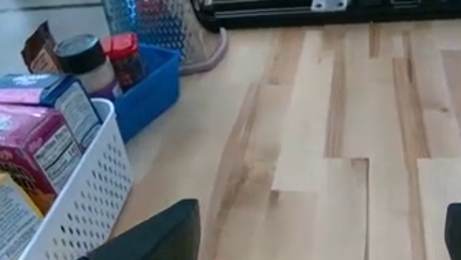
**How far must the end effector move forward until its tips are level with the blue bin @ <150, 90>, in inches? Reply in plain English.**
Counting only the direction the gripper points, the blue bin @ <150, 90> is ahead of the jaw tips by 15.2 in.

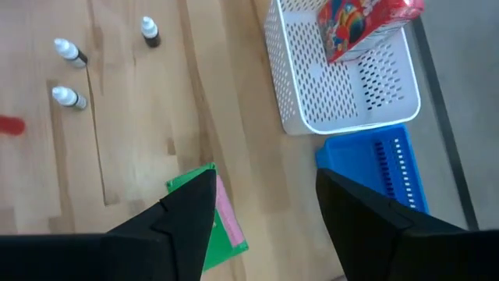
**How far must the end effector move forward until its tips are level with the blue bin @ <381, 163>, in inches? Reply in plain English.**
Counting only the direction the gripper points, the blue bin @ <381, 163> is ahead of the jaw tips by 8.8 in.

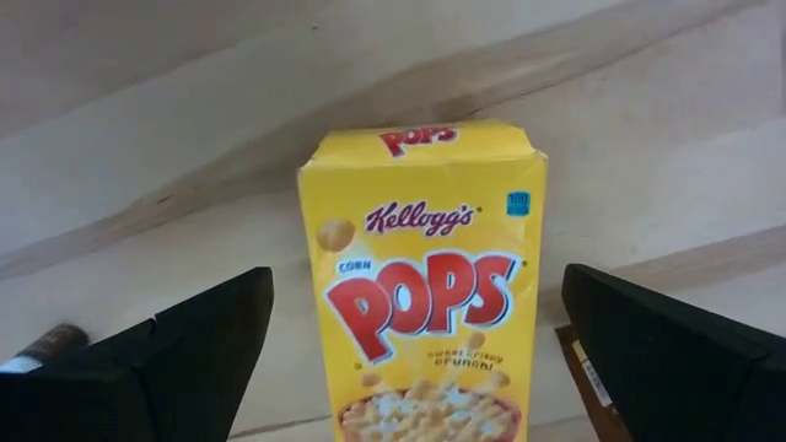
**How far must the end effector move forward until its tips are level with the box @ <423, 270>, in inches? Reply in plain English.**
Counting only the direction the gripper points, the box @ <423, 270> is ahead of the jaw tips by 0.7 in.

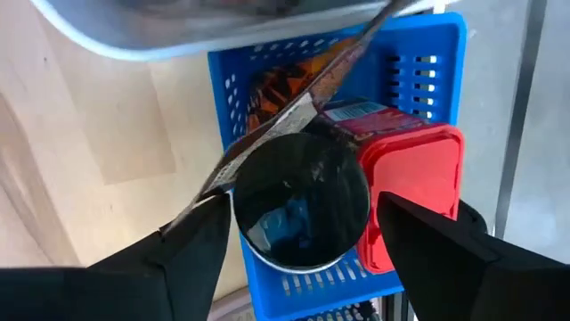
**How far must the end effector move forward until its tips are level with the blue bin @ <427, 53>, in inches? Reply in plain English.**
Counting only the direction the gripper points, the blue bin @ <427, 53> is ahead of the jaw tips by 2.3 in.

